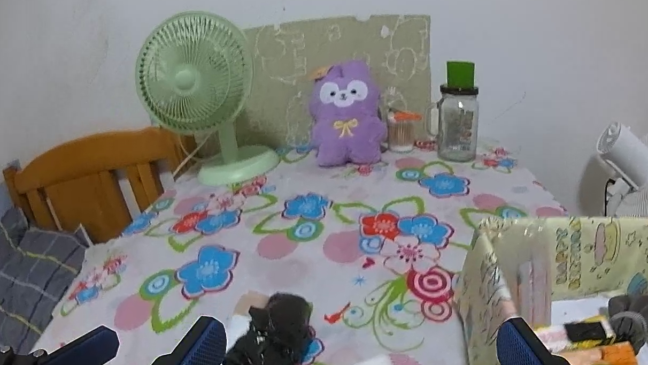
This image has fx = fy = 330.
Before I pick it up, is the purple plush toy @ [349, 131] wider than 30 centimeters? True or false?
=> False.
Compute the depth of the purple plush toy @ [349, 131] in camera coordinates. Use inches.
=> 22.8 inches.
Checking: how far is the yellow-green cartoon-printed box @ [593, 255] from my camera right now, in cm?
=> 23.7 centimeters.
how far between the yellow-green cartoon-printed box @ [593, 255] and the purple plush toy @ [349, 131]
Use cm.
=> 45.3 centimeters.
